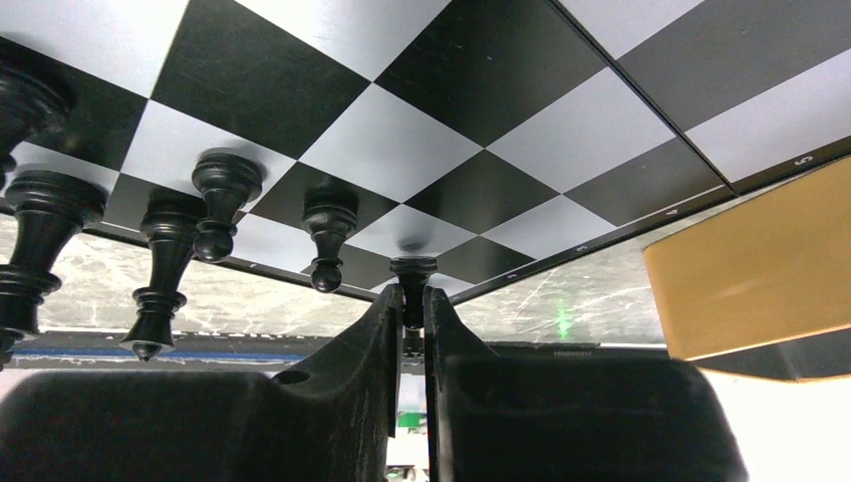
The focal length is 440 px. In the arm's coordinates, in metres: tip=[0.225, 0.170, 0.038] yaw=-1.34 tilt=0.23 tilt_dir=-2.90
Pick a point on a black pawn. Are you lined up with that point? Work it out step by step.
Black pawn: pixel (412, 269)
Spot straight below the gripper: (417, 259)
Gap right in the picture: about -0.002 m
Gap up in the picture: about -0.007 m
Picture right, in the arm's axes = (cos(yaw), sin(yaw)) = (cos(-1.34), sin(-1.34)) = (0.229, -0.973)
Picture up, in the arm's axes = (-sin(yaw), cos(yaw)) = (0.973, 0.229)
Move = gap right * picture right + gap up * picture up = -0.002 * (0.229, -0.973) + (-0.007) * (0.973, 0.229) = (-0.007, 0.000) m
New position = tip + move = (0.225, 0.170) + (-0.007, 0.000) = (0.218, 0.170) m
Length of the move = sqrt((-0.007)^2 + 0.000^2) = 0.007 m
Lined up (within 0.02 m)? 0.007 < 0.02, so yes
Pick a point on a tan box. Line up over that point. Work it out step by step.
Tan box: pixel (753, 271)
Spot straight below the gripper: (417, 259)
Gap right in the picture: about 0.117 m
Gap up in the picture: about 0.001 m
Picture right, in the arm's axes = (cos(yaw), sin(yaw)) = (cos(-1.34), sin(-1.34)) = (0.229, -0.973)
Picture up, in the arm's axes = (-sin(yaw), cos(yaw)) = (0.973, 0.229)
Move = gap right * picture right + gap up * picture up = 0.117 * (0.229, -0.973) + 0.001 * (0.973, 0.229) = (0.028, -0.114) m
New position = tip + move = (0.225, 0.170) + (0.028, -0.114) = (0.253, 0.056) m
Length of the move = sqrt(0.028^2 + (-0.114)^2) = 0.117 m
Lined up before moving (within 0.02 m)? 0.117 >= 0.02, so no
